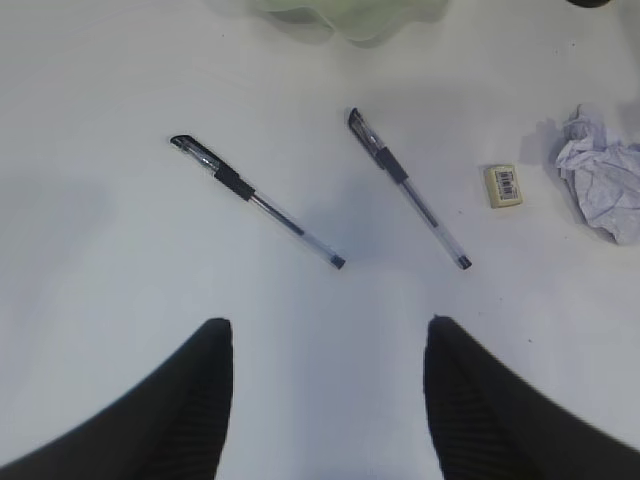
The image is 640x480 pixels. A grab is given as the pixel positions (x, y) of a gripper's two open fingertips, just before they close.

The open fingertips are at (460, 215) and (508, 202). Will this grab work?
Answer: No

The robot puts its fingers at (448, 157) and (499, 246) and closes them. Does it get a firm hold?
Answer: No

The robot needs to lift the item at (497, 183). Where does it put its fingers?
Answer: [[476, 191], [523, 185]]

